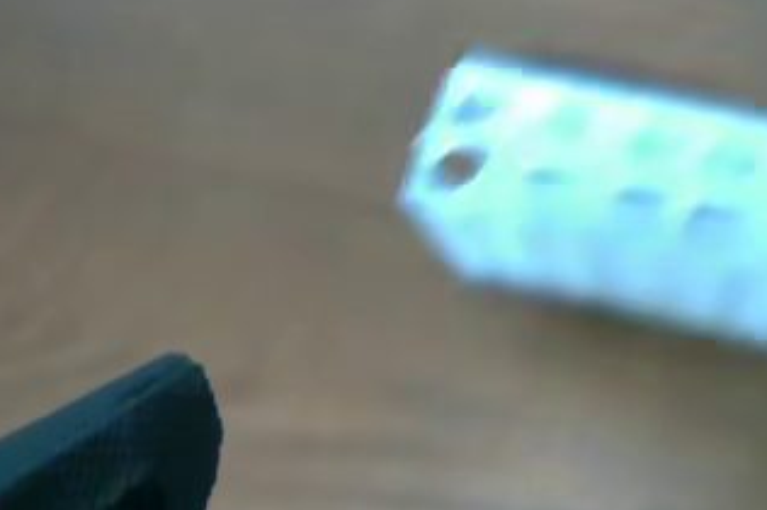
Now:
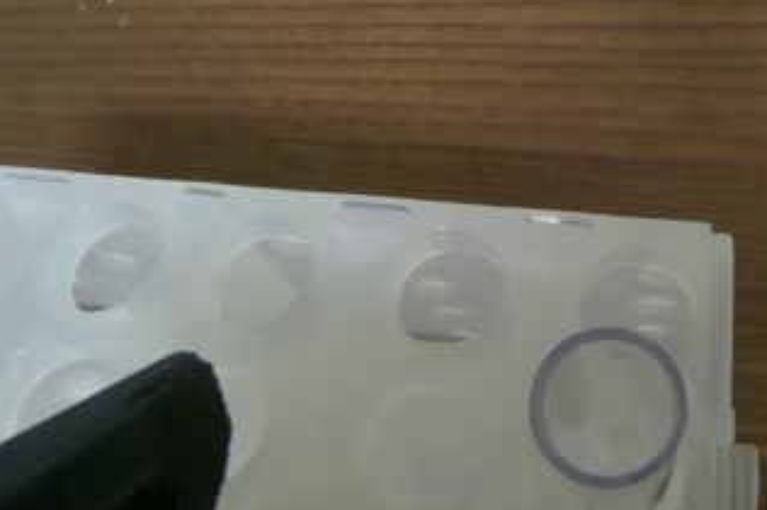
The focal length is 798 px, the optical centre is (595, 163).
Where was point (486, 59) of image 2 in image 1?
[763, 49]
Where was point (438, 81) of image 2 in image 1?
[729, 61]
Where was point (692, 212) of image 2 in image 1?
out of view
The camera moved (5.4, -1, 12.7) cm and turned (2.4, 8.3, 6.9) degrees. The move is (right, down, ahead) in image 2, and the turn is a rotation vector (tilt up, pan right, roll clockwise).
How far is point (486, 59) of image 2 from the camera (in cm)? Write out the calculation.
Same point in image 1: (763, 49)
Lens distortion: small
Corrected for the turn = (763, 49) rotated by (-2.4, -8.3, -6.9) degrees = (632, 73)
Parallax in x = 632 - 486 = 146 px
Pixels from centre = 632 - 595 = 37 px
Depth = (focal length * move right - pixels from centre * move ahead) / parallax = (798 * 5.4 - 37 * 12.7) / 146 = (4309.2 - 469.9) / 146 = 3839.3 / 146 = 26.3 cm
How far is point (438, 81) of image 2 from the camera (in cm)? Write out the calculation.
Same point in image 1: (729, 61)
Lens distortion: small
Corrected for the turn = (729, 61) rotated by (-2.4, -8.3, -6.9) degrees = (601, 88)
Parallax in x = 601 - 438 = 163 px
Pixels from centre = 601 - 595 = 6 px
Depth = (focal length * move right - pixels from centre * move ahead) / parallax = (798 * 5.4 - 6 * 12.7) / 163 = (4309.2 - 76.2) / 163 = 4233 / 163 = 26.0 cm
